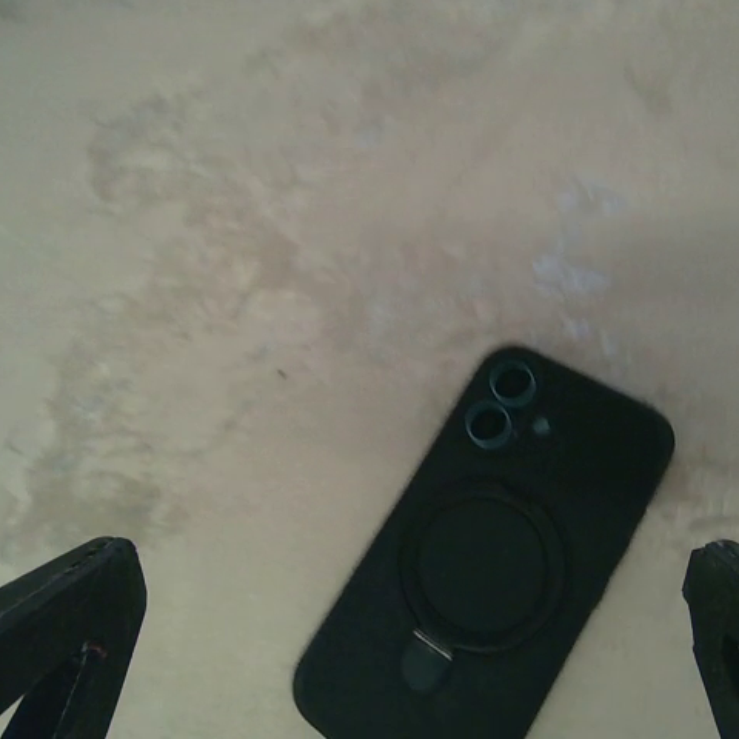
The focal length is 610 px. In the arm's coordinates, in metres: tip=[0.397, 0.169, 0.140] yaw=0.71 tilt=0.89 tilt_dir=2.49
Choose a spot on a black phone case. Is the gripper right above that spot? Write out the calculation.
Black phone case: at (445, 639)
Going straight down, the gripper lands at: (501, 603)
Gap right in the image ≈ -0.018 m
Gap up in the image ≈ -0.012 m
Image right, in the arm's axes = (cos(yaw), sin(yaw)) = (cos(0.71), sin(0.71)) = (0.758, 0.652)
Image up, in the arm's axes = (-sin(yaw), cos(yaw)) = (-0.652, 0.758)
Move = gap right × image right + gap up × image up = -0.018 × (0.758, 0.652) + (-0.012) × (-0.652, 0.758) = (-0.006, -0.021) m
Target = tip + move = (0.397, 0.169) + (-0.006, -0.021) = (0.391, 0.148) m
Length of the move = √((-0.006)² + (-0.021)²) = 0.022 m
Lined up (within 0.02 m)? 0.022 ≥ 0.02, so no
